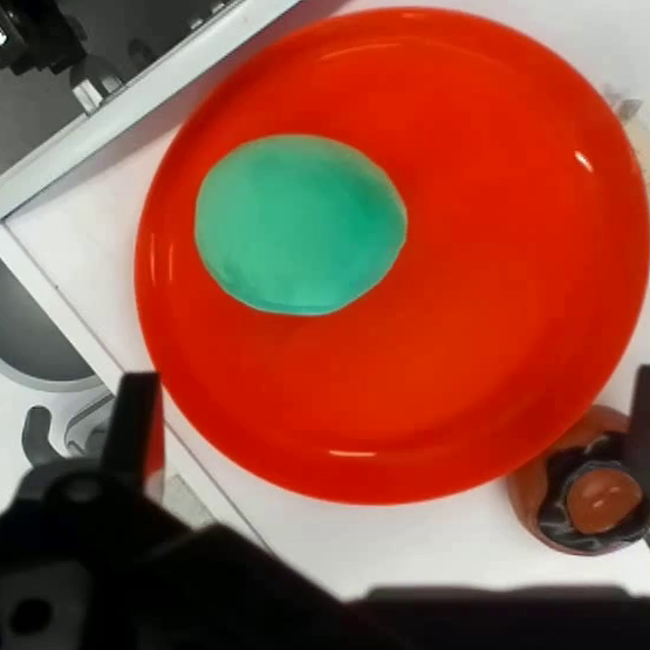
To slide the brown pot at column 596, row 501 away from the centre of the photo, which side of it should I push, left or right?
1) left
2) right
1) left
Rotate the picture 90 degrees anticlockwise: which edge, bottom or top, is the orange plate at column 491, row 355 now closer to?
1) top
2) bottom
1) top
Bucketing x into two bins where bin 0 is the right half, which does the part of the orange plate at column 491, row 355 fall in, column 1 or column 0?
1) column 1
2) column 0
2) column 0
